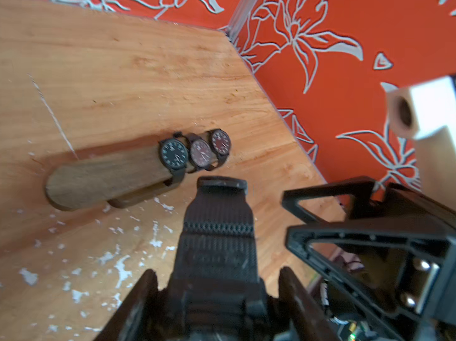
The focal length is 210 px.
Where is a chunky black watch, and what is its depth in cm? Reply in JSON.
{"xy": [199, 149], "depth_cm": 31.9}
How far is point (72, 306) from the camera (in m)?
0.238
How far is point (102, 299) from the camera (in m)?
0.254
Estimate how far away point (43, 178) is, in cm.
28.4
